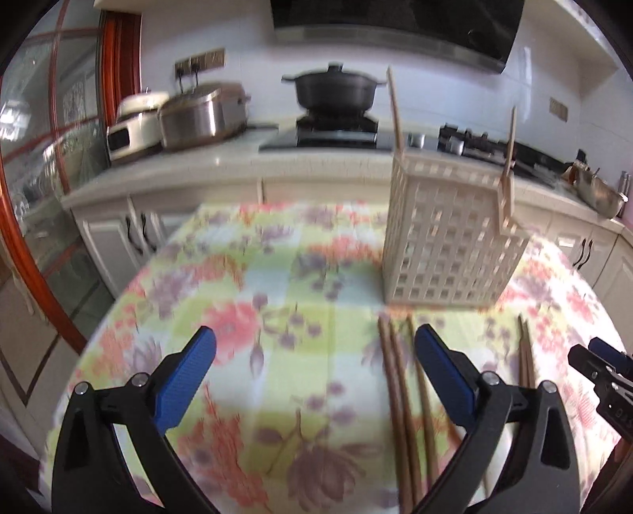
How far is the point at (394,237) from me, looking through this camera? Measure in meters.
About 0.226 meters from the camera.

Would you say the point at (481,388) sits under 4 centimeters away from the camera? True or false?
false

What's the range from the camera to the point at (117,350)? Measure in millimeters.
Approximately 196 millimeters.

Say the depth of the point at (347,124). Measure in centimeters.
It's roughly 57.2 centimeters from the lens.

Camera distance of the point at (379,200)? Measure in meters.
Approximately 0.457 meters.

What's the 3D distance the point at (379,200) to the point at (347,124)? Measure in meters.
About 0.269 meters.

